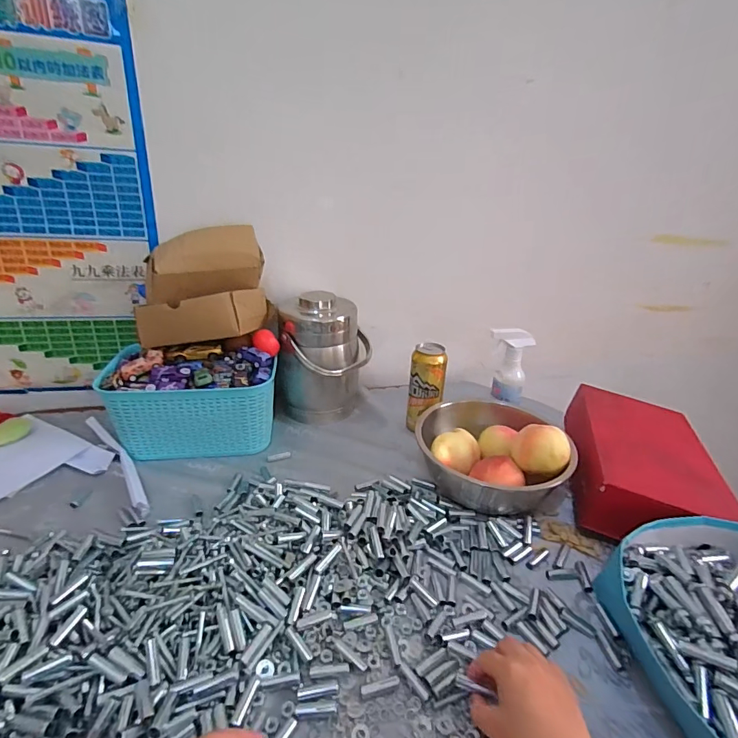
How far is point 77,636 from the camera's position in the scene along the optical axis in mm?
437

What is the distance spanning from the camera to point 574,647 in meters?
0.474

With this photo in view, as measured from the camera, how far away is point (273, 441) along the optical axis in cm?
79.7

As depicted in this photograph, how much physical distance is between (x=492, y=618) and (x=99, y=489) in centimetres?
59.4

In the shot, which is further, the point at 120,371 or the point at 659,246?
the point at 659,246

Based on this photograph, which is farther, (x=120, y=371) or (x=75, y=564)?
(x=120, y=371)

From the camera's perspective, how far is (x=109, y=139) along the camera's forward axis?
71.5cm

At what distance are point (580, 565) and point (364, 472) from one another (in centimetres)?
34.3

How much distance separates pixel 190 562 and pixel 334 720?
23.1cm

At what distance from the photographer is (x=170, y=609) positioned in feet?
1.526

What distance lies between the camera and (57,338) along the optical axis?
83.3 centimetres

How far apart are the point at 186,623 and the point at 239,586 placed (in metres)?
0.062

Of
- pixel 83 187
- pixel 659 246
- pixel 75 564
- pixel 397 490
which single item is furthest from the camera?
pixel 659 246

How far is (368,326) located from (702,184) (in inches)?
37.02

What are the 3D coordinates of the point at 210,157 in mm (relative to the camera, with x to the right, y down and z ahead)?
(-292, -388, 803)

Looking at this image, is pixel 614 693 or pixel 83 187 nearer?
pixel 614 693

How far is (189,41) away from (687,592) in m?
1.005

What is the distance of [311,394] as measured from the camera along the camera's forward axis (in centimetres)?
83.4

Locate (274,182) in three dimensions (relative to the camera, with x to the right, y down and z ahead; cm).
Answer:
(-18.7, -37.0, 86.8)

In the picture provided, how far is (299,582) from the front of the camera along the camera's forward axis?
1.703 feet

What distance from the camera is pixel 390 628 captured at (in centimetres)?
47.6

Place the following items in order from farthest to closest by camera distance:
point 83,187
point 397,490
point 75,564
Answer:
point 83,187 → point 397,490 → point 75,564

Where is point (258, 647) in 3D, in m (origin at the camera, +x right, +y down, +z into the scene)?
(-0.114, 0.286, 0.450)
